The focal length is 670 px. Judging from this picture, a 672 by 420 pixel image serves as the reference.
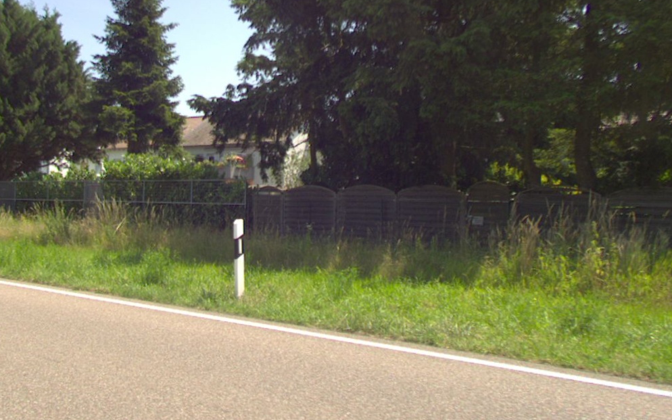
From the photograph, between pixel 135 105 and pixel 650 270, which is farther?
pixel 135 105

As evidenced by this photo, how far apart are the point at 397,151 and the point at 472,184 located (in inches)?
196

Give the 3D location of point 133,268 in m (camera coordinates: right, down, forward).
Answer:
(-3.50, 1.01, 11.39)

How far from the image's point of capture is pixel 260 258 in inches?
499

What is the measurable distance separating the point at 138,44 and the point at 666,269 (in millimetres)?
24526

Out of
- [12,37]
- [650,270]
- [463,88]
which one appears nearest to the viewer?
[650,270]

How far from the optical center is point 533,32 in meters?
13.0

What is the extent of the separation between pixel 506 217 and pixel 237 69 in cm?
1001

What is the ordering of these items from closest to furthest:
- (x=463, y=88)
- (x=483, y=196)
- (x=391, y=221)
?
(x=463, y=88) → (x=483, y=196) → (x=391, y=221)

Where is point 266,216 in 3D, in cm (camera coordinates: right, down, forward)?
(-221, 18, 2114)

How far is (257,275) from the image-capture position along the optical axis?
1069 cm

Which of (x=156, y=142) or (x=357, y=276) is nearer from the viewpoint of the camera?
(x=357, y=276)

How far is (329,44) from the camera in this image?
17157mm

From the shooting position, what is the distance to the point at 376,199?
19327 mm

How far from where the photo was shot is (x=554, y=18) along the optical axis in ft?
42.5

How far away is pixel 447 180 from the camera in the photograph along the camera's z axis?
1825cm

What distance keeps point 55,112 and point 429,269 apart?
78.3 ft

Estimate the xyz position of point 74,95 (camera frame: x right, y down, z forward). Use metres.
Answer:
(-13.00, -5.56, 31.79)

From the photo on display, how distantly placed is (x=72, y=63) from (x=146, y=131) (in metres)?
5.70

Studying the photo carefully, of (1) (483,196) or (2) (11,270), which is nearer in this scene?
(2) (11,270)

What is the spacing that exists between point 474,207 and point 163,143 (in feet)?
53.8

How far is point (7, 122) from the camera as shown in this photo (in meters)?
27.3

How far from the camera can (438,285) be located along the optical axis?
10622 millimetres
